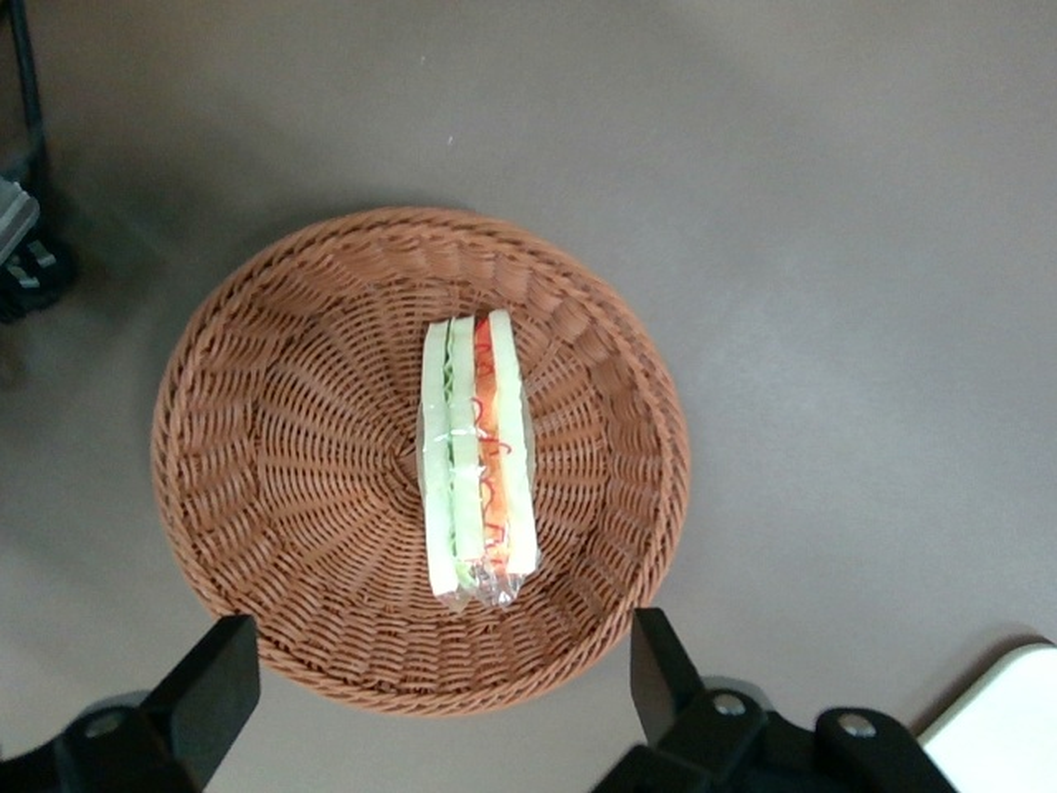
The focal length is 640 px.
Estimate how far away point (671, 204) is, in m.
0.371
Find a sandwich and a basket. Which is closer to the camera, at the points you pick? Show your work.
Sandwich: pixel (476, 463), depth ~ 32.8 cm
Basket: pixel (265, 479), depth ~ 37.9 cm
Compare the depths: 32.8 < 37.9
Closer to the camera: sandwich
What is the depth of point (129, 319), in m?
0.371
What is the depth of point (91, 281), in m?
0.364
